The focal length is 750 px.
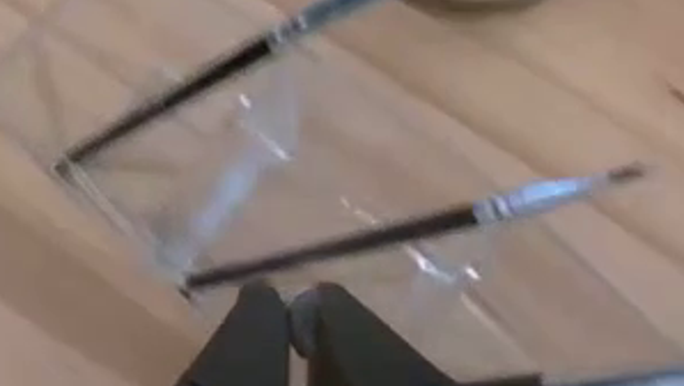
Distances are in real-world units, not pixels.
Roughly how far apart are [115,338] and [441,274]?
11.3 cm

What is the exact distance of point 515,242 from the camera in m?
0.265

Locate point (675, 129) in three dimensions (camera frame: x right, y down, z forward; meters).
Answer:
(0.113, -0.022, 0.279)

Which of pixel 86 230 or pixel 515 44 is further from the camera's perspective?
pixel 515 44

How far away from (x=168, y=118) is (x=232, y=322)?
0.606 ft

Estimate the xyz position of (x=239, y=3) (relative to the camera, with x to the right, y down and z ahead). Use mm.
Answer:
(-38, -70, 273)

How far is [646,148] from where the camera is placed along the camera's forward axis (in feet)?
0.906

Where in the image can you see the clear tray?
[177,150]

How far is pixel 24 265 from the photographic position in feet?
0.811

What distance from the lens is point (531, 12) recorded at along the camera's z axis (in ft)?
0.926

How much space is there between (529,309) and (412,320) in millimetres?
39

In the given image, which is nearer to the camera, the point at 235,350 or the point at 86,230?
the point at 235,350

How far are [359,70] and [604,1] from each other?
0.092m

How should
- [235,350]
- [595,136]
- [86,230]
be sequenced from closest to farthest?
1. [235,350]
2. [86,230]
3. [595,136]

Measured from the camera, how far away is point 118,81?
263 millimetres

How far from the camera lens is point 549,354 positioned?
0.851ft

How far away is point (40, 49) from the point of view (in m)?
0.263

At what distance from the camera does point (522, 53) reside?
0.916 ft
